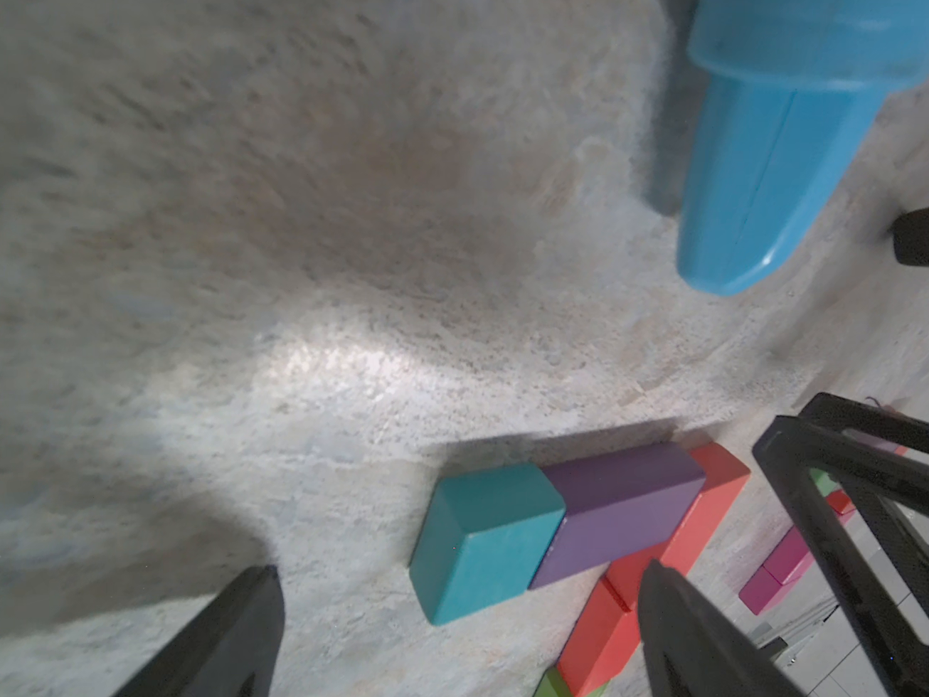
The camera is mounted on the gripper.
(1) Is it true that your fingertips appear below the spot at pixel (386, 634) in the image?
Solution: No.
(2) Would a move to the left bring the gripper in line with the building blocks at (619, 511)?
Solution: No.
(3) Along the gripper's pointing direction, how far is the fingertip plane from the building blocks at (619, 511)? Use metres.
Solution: 0.028 metres.
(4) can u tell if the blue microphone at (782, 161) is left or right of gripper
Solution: The blue microphone at (782, 161)? right.
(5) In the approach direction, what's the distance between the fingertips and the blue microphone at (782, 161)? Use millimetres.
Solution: Roughly 11 millimetres ahead of the tips.
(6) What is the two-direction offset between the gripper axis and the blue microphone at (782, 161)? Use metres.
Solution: Move the gripper 0.048 metres right and 0.074 metres up.
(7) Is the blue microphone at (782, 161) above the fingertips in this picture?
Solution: Yes.
